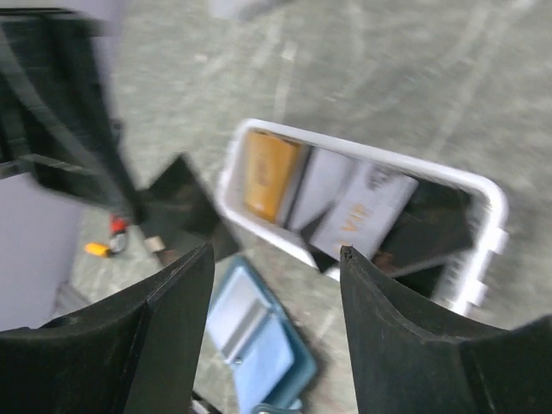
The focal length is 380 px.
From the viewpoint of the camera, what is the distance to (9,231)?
72.1 centimetres

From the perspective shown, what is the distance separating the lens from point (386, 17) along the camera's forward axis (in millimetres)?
345

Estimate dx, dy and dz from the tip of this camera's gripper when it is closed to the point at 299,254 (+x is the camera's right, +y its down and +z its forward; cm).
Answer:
(2.1, 2.3, 17.7)

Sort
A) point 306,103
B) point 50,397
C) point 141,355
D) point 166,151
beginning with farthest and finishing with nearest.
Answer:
point 166,151 > point 306,103 > point 141,355 > point 50,397

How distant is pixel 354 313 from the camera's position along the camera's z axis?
4.42 inches

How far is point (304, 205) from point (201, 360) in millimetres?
249

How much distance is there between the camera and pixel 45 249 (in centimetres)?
77.3

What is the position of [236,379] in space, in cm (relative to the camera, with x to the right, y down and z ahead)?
(-4.2, 18.4, 40.1)

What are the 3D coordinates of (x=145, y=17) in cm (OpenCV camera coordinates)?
(-24.1, -35.0, 69.4)

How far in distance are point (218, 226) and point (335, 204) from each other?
0.167 meters

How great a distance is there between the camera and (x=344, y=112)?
0.365 meters

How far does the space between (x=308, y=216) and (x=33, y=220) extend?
0.642 meters

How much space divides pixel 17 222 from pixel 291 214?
2.053 ft

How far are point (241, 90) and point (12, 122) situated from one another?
0.973 ft

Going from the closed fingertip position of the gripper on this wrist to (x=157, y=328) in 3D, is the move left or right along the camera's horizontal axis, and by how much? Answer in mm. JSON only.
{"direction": "left", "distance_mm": 27}

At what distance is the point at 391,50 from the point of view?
0.338m

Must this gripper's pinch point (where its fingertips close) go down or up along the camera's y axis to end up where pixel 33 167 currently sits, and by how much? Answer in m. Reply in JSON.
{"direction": "up", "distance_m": 0.042}

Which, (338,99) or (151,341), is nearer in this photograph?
(151,341)

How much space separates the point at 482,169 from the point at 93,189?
26.8cm

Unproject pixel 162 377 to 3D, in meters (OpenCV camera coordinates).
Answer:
(-0.027, 0.041, 0.091)

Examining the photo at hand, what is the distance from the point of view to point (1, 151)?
0.233 metres

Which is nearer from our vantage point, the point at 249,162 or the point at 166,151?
the point at 249,162

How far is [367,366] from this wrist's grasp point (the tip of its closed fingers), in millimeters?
65

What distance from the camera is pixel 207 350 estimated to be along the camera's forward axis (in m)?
0.458

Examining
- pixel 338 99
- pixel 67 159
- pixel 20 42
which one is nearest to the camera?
pixel 20 42

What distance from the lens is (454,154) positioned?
0.288 metres
